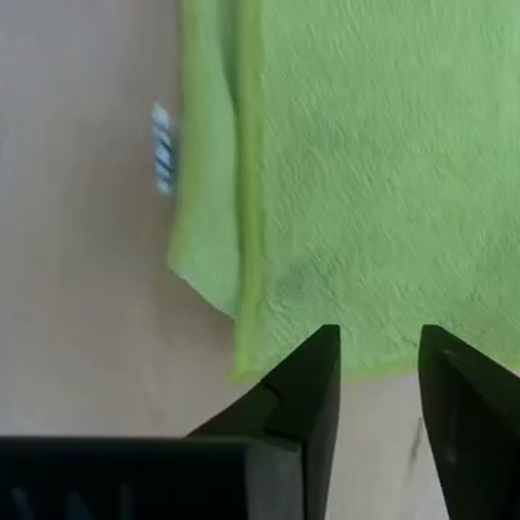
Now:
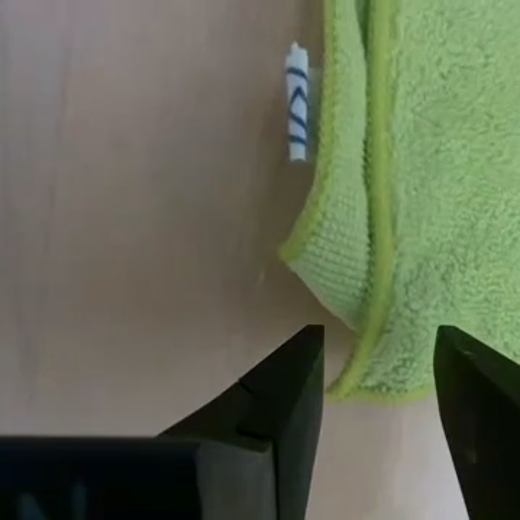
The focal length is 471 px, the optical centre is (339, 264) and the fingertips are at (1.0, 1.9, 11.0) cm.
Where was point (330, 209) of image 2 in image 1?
[201, 227]
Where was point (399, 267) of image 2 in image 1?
[270, 271]
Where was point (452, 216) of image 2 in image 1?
[328, 227]
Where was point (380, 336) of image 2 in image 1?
[257, 328]
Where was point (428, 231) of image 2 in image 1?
[301, 240]
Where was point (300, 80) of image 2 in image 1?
[162, 133]
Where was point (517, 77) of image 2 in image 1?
[389, 105]
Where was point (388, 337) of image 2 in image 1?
[265, 329]
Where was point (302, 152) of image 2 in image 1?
[167, 188]
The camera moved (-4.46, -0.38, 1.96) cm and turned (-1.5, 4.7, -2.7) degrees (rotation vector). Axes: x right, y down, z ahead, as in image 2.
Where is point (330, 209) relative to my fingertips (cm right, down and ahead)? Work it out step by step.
In image 1: (201, 227)
Lens distortion: small
Without the rotation = (201, 227) rotated by (1.5, -4.7, 2.7) degrees = (160, 206)
Shift in x = 160 - 330 = -170 px
Pixels from centre = 160 - 339 = -179 px
Depth = (focal length × move right - pixels from centre × move ahead) / shift = (471 × (-4.46) - (-179) × 1.96) / (-170) = (-2100.66 - (-350.84)) / (-170) = -1749.82 / (-170) = 10.3 cm
Right of the camera = (x - centre x) × depth / focal length = (330 - 339) × 10.3 / 471 = -0.2 cm
Down from the camera = (y - centre y) × depth / focal length = (209 - 264) × 10.3 / 471 = -1.2 cm
Offset = (right, down, depth) - fingertips = (-0.2, -1.2, 10.3) - (1.0, 1.9, 11.0) = (-1.2, -3.1, -0.7) cm
Between the fingers? no
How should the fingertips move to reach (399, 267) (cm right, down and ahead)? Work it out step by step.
In image 1: (270, 271)
Lens distortion: small
Without the rotation = (270, 271) rotated by (1.5, -4.7, 2.7) degrees = (230, 254)
Shift in x = 230 - 399 = -169 px
Pixels from centre = 230 - 339 = -109 px
Depth = (focal length × move right - pixels from centre × move ahead) / shift = (471 × (-4.46) - (-109) × 1.96) / (-169) = (-2100.66 - (-213.64)) / (-169) = -1887.02 / (-169) = 11.2 cm
Right of the camera = (x - centre x) × depth / focal length = (399 - 339) × 11.2 / 471 = 1.4 cm
Down from the camera = (y - centre y) × depth / focal length = (267 - 264) × 11.2 / 471 = 0.1 cm
Offset = (right, down, depth) - fingertips = (1.4, 0.1, 11.2) - (1.0, 1.9, 11.0) = (0.4, -1.8, 0.2) cm
Between the fingers? maybe
